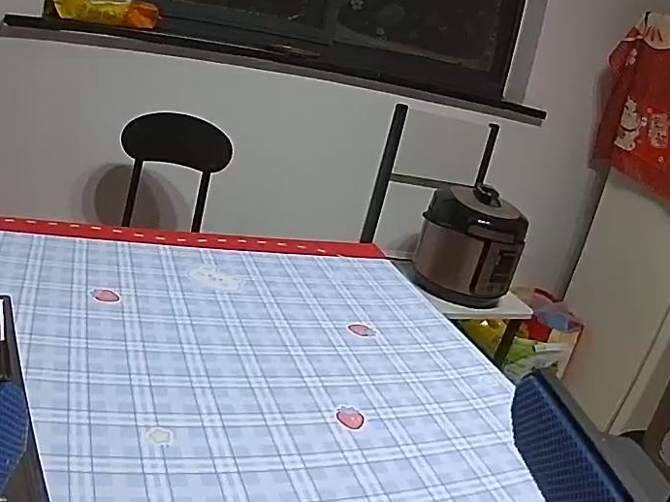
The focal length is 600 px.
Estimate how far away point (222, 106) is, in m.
1.49
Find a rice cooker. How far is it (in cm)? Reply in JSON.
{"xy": [468, 244], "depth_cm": 140.4}
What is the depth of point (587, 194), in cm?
196.9
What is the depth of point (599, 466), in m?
0.07
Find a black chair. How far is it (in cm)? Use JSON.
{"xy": [176, 141], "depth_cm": 129.3}
